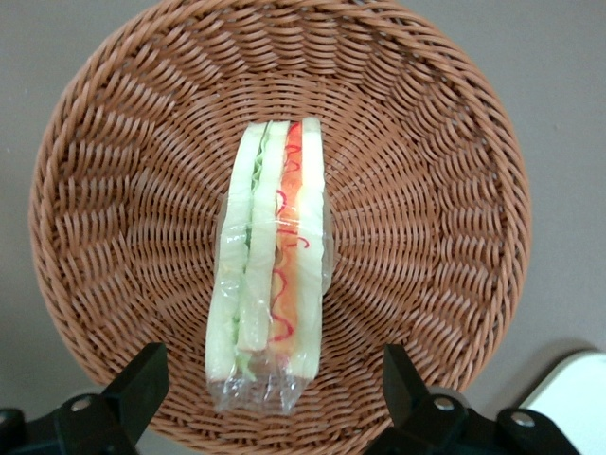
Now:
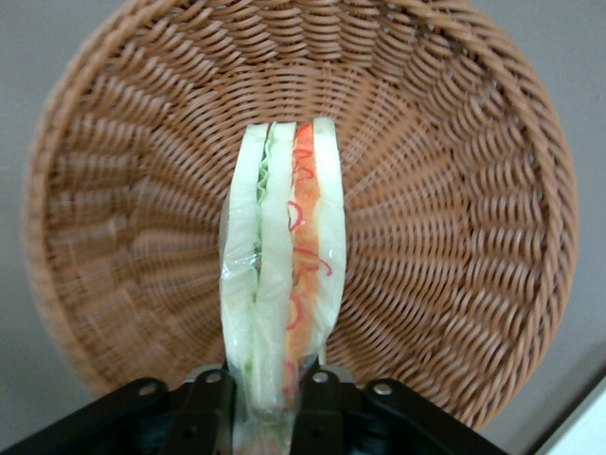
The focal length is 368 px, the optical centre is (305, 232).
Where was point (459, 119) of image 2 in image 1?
[436, 137]
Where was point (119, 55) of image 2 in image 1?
[135, 55]
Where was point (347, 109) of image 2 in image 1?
[337, 120]
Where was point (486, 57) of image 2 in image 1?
[460, 86]
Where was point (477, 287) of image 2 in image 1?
[444, 287]
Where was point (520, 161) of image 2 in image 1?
[485, 178]
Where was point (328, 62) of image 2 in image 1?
[323, 76]
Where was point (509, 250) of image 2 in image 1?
[473, 256]
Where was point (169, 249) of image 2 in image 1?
[164, 237]
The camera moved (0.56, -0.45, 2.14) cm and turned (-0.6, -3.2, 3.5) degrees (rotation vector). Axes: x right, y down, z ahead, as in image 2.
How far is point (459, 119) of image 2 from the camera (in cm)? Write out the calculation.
In image 1: (436, 137)
Lens distortion: small
Corrected for the turn = (436, 137) rotated by (0.6, 3.2, -3.5) degrees = (454, 122)
Disparity in x = 454 − 459 = -5 px, too small to triangulate
Depth ≈ 20.3 cm
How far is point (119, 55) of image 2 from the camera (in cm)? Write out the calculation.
In image 1: (135, 55)
Lens distortion: small
Corrected for the turn = (135, 55) rotated by (0.6, 3.2, -3.5) degrees = (148, 65)
Disparity in x = 148 − 119 = 29 px
Pixels from centre = 148 − 305 = -157 px
Depth = (focal length × move right − pixels from centre × move ahead) / disparity = (368 × 0.56 − (-157) × 2.14) / 29 = (206.08 − (-335.98)) / 29 = 542.06 / 29 = 18.7 cm
